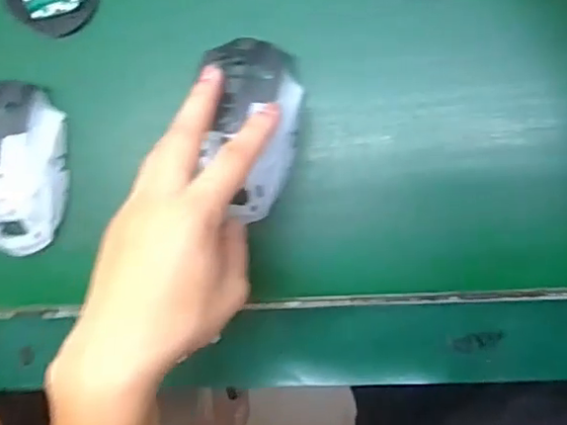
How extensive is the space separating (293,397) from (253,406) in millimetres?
84

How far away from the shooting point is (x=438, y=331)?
373 millimetres

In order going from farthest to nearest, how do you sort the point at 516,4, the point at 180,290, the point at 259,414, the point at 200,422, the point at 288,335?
the point at 259,414, the point at 200,422, the point at 288,335, the point at 516,4, the point at 180,290

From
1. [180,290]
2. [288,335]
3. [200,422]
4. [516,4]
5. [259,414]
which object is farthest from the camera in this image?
[259,414]

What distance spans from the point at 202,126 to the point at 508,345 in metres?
0.228

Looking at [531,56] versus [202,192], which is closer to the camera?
[202,192]

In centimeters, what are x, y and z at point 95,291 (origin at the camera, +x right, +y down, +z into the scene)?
(-9.6, 3.9, 32.7)

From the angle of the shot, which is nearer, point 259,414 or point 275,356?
point 275,356

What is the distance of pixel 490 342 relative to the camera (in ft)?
1.183

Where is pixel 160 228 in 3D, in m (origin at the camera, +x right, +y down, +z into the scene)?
(-0.061, 0.007, 0.311)

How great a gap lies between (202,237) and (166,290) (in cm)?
3.0

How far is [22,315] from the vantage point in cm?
44.6

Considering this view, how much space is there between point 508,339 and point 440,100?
0.509 ft

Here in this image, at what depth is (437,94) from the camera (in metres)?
0.361

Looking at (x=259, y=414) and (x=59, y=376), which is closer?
(x=59, y=376)

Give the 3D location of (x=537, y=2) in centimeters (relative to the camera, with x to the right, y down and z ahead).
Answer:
(15.8, -13.0, 33.2)

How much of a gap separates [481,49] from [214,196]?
0.191m

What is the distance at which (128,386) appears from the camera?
29.7 cm

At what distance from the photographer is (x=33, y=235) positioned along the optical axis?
424 mm

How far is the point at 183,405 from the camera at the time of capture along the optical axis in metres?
1.097

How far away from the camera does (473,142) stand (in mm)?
358

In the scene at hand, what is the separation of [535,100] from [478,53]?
4.7 cm

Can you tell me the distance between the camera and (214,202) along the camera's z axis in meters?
0.309
